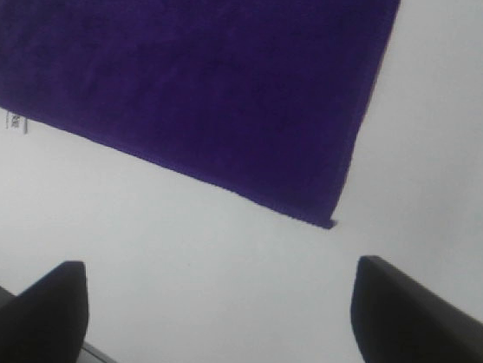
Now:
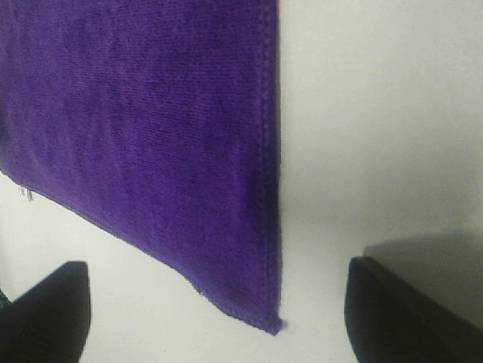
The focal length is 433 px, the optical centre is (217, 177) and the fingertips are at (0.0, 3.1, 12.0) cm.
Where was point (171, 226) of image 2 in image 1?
[243, 157]
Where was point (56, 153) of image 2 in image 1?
[102, 90]
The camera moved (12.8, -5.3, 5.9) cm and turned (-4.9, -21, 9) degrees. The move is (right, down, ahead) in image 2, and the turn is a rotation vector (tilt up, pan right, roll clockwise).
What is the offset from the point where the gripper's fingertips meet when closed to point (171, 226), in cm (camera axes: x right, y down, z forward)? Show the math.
In image 1: (243, 157)
Lens distortion: small
Without the rotation = (243, 157) rotated by (4.9, 21, -9) degrees = (407, 98)
Disparity in x = 407 − 171 = 236 px
Pixels from centre = 407 − 217 = 190 px
Depth = (focal length × move right − pixels from centre × move ahead) / disparity = (433 × 12.8 − 190 × 5.9) / 236 = (5542.4 − 1121) / 236 = 4421.4 / 236 = 18.7 cm
Right of the camera = (x − centre x) × depth / focal length = (171 − 217) × 18.7 / 433 = -2.0 cm
Down from the camera = (y − centre y) × depth / focal length = (226 − 177) × 18.7 / 433 = 2.1 cm
Offset = (right, down, depth) − fingertips = (-2.0, 2.1, 18.7) − (0.0, 3.1, 12.0) = (-2.0, -1.0, 6.7) cm
Is that point where the fingertips would close? no
